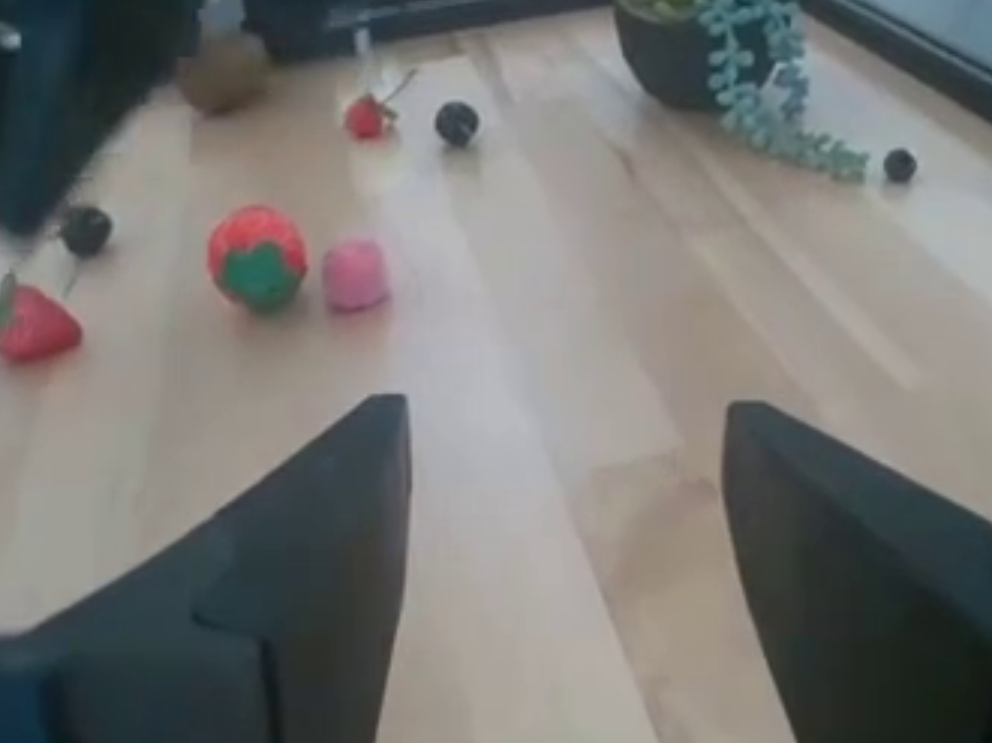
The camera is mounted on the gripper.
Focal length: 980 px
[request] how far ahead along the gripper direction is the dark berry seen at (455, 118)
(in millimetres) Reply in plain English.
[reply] Still 446 mm.
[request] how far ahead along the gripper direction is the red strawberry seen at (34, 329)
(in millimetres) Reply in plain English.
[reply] Still 278 mm.
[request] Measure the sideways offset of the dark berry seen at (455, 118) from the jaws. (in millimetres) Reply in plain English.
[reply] Approximately 22 mm to the left.
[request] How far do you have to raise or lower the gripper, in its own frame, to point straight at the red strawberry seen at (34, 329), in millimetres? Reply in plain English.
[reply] Go 96 mm down.
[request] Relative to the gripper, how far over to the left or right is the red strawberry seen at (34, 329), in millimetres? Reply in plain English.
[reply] That's 193 mm to the left.
